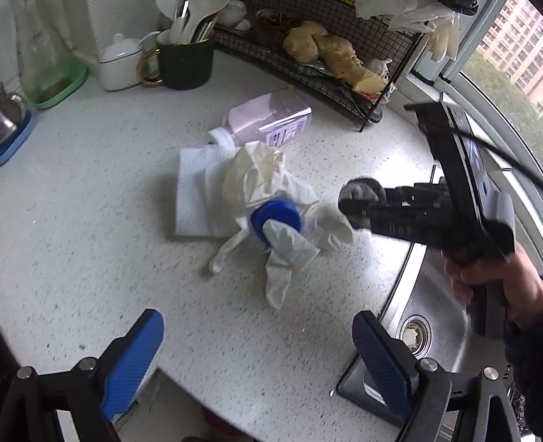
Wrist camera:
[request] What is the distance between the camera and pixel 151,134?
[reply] Somewhere near 29.3 centimeters.
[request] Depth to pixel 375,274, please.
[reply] It's about 26.9 centimeters away.
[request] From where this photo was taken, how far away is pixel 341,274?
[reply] It's 26.0 centimeters away.
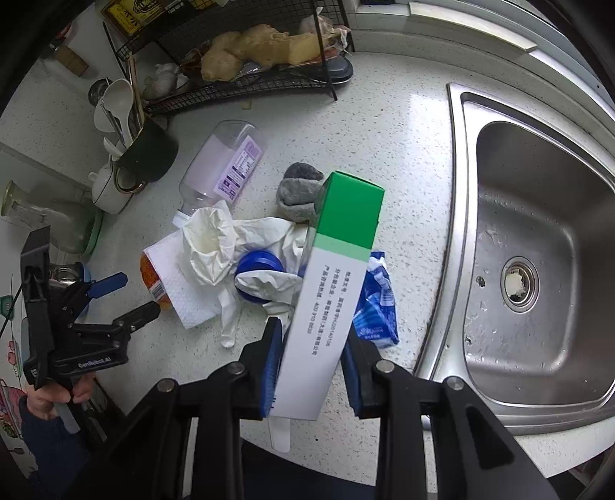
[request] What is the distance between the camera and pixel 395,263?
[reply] Somewhere near 19.4 centimeters.
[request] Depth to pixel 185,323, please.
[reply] It's about 19.8 centimeters away.
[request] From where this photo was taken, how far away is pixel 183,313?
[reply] It's 19.6 centimeters away.
